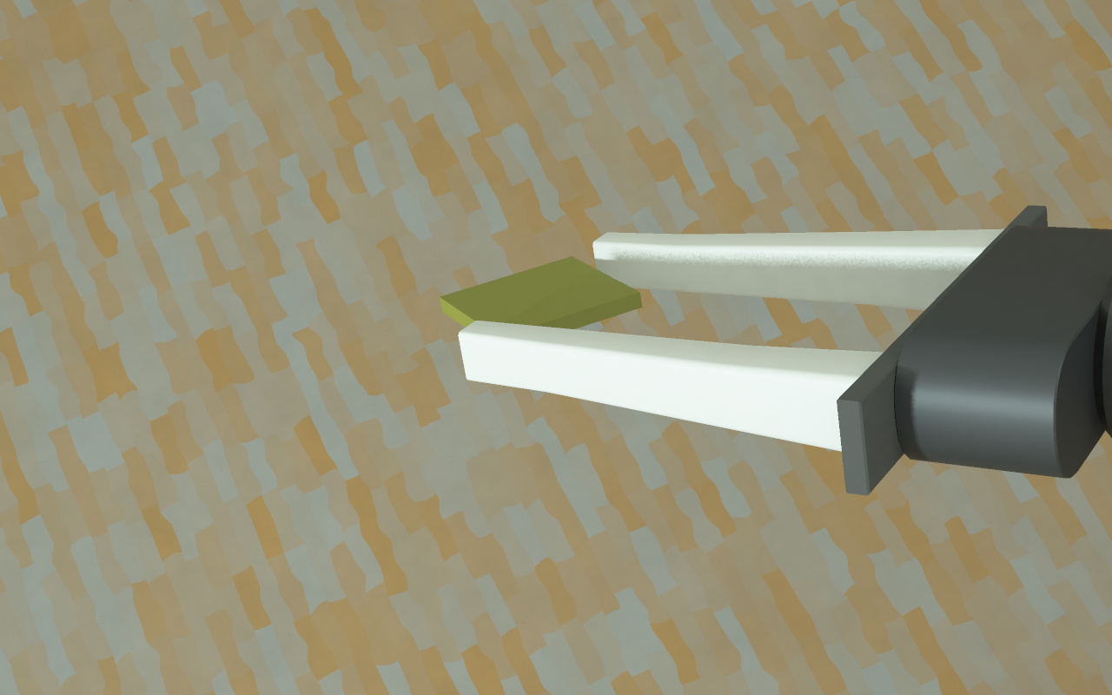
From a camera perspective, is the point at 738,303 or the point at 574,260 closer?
the point at 574,260

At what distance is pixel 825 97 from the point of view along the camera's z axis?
1.697 metres

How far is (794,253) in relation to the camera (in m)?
0.493

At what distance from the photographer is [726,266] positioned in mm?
506

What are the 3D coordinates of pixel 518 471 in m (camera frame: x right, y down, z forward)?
(-0.035, 0.115, 1.587)

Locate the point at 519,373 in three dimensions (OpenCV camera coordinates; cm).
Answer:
(-1.0, 0.7, 46.5)

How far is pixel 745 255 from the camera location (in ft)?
1.644

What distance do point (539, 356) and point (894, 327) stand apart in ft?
3.895

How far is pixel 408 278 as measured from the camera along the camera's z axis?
1671 mm

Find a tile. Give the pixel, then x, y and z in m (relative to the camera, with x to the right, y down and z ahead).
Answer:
(545,297), at (-0.003, -0.015, 0.504)

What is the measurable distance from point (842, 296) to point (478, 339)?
106mm

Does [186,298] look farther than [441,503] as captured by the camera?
Yes

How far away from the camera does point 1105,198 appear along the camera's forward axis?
1627 millimetres

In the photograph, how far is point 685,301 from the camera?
1632 mm

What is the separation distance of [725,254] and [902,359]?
4.54 inches

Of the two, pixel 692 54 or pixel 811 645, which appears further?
pixel 692 54

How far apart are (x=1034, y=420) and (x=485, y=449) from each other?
1233 millimetres

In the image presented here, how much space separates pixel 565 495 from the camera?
157.4 centimetres
